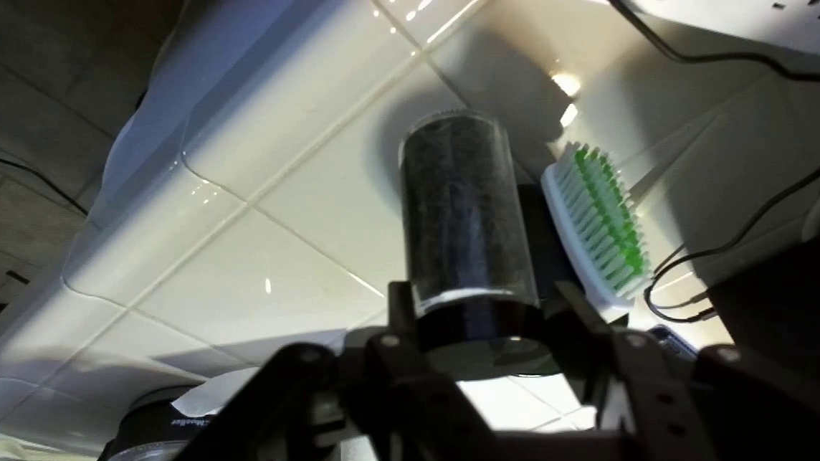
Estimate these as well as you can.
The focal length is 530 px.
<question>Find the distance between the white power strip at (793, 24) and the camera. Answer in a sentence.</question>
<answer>Its depth is about 27.3 centimeters.</answer>
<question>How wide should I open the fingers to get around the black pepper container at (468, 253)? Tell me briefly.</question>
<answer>roughly 4.2 centimeters</answer>
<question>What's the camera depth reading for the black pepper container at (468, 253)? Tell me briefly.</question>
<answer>16.9 centimeters or so.</answer>
